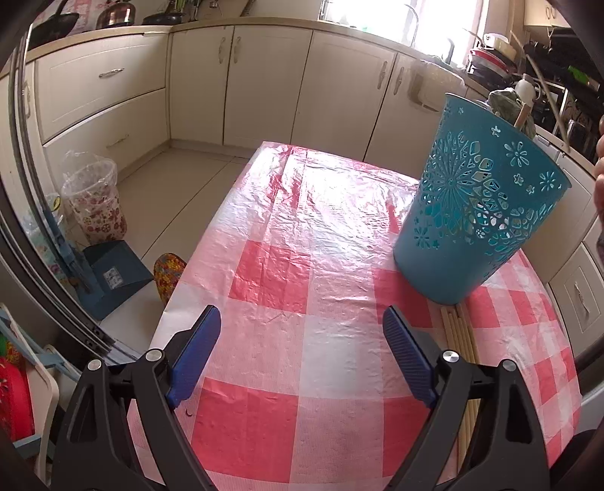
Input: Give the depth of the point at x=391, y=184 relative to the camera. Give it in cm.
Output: 32.3
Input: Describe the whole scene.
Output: The view is of a kitchen with cream cabinets running around the walls and a bright window at the back. In front is a table under a shiny checked cover, with a tilted blue container and some thin wooden sticks on it. A patterned bin with a clear liner and a dark blue dustpan-like object are on the floor to the left, and the gripper's black fingers with blue pads reach in from the bottom.
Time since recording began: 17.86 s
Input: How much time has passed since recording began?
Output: 17.86 s
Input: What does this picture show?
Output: A two-fingered gripper faces a table with a red and white checked plastic cover, where a blue container with cut-out flower patterns is tilted over some wooden sticks in a kitchen.
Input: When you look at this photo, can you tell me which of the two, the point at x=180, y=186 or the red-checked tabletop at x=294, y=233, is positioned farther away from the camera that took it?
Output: point at x=180, y=186
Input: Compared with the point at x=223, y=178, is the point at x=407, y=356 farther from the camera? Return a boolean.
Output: False
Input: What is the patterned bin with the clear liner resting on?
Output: The tiled floor
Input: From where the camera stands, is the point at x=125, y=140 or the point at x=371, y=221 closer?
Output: point at x=371, y=221
